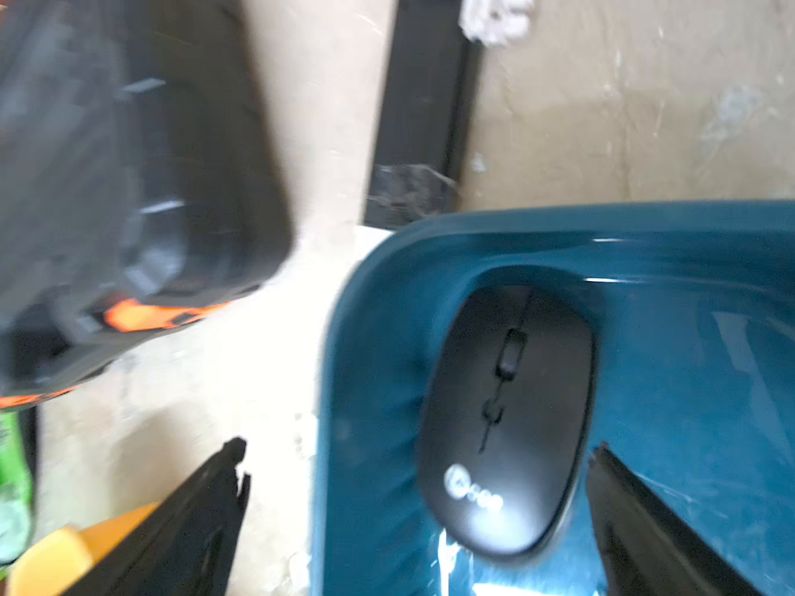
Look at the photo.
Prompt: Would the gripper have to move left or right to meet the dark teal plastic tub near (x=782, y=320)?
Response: right

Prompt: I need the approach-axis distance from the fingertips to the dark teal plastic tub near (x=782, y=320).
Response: 3.6cm

